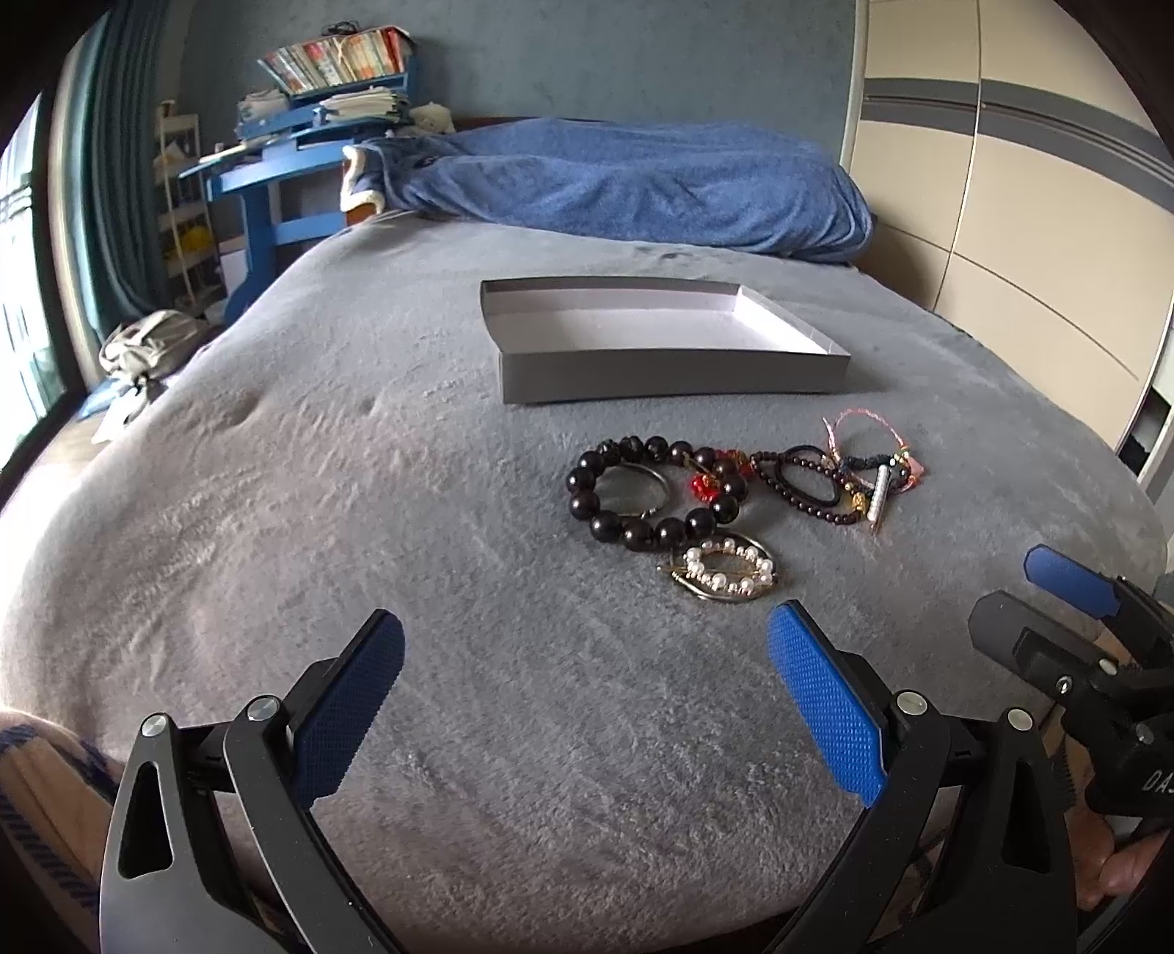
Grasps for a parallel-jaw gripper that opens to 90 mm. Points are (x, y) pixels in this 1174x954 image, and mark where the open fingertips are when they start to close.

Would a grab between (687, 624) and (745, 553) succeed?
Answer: Yes

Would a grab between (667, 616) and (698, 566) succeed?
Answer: No

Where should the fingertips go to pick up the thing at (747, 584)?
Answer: [[701, 610], [731, 564]]

